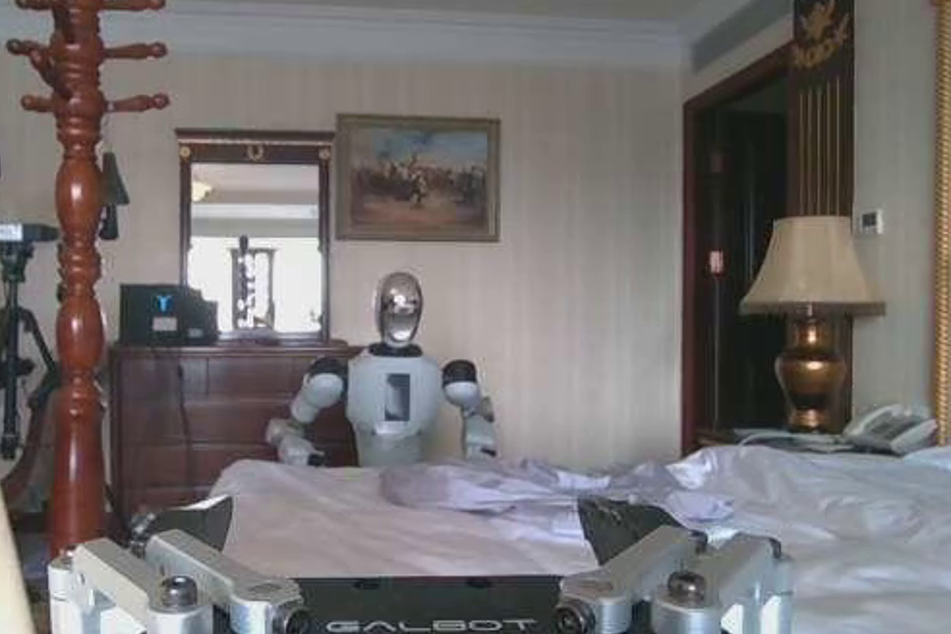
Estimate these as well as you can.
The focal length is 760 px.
From the viewpoint of this photo, the brass lamp is 2.55 m away.
The real-world width of the gilt-framed painting is close to 0.81 m.
Judging by eye, the gilt-framed painting is 3.74 m from the camera.
The distance of the telephone from the gilt-framed painting is about 2.25 m.
